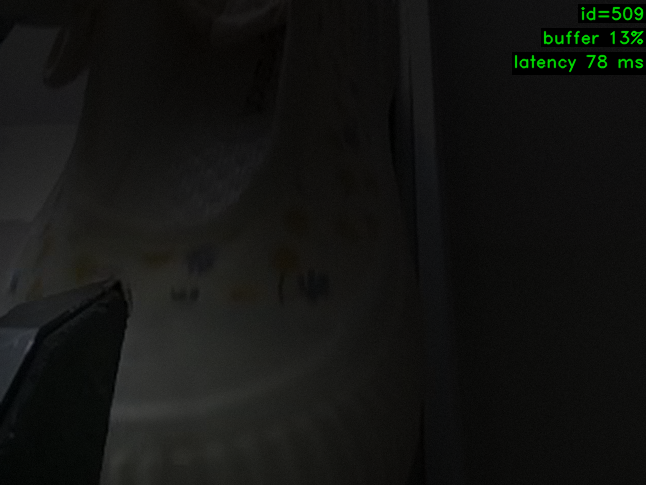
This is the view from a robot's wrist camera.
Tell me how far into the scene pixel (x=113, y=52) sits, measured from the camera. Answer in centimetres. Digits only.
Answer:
16.0
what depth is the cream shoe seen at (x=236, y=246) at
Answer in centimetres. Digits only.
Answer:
13.2
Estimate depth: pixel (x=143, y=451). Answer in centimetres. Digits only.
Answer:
12.0
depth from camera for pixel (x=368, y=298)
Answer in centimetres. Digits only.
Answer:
13.5
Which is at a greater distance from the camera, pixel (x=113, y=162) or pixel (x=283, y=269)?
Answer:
pixel (x=113, y=162)
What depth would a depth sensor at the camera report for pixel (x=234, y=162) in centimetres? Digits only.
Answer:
14.4
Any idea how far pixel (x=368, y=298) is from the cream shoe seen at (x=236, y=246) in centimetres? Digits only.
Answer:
2.3
